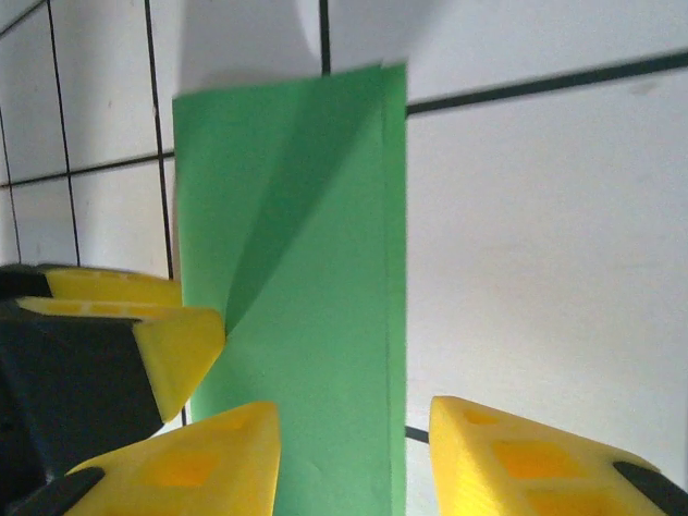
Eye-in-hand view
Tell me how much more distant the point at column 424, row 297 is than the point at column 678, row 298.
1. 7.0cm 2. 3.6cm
2. 3.6cm
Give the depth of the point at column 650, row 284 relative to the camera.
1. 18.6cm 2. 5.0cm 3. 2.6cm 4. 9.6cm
4. 9.6cm
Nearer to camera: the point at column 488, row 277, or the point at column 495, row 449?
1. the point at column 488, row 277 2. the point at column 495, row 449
2. the point at column 495, row 449
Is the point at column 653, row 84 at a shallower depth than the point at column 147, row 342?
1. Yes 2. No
1. Yes
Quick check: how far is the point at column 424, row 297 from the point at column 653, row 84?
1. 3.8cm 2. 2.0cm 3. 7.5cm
3. 7.5cm
